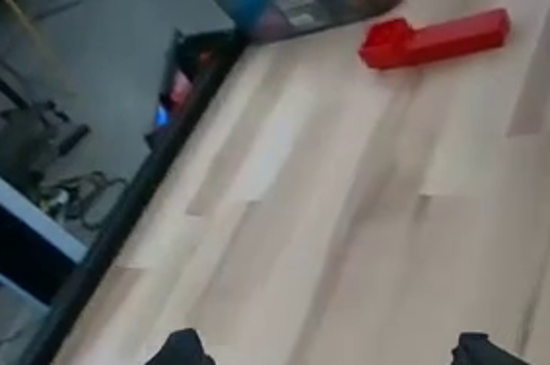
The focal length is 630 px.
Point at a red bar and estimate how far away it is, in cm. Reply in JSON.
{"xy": [434, 37], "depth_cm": 45.1}
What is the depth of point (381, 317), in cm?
35.0
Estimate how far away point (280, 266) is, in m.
0.421
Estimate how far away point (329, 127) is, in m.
0.485
